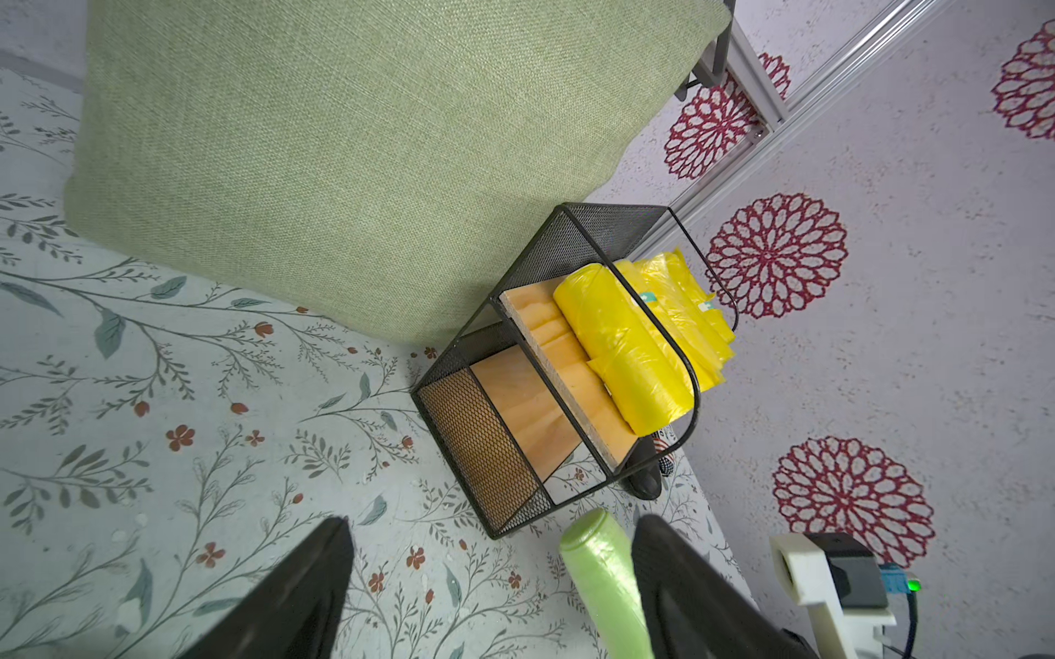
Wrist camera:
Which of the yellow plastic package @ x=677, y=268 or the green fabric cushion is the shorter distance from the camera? green fabric cushion
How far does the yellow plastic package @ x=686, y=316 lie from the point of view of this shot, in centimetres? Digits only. 36.1
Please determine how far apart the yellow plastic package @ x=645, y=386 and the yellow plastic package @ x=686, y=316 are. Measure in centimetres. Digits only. 12.3
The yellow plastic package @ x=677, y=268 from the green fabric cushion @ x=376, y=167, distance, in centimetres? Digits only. 36.2
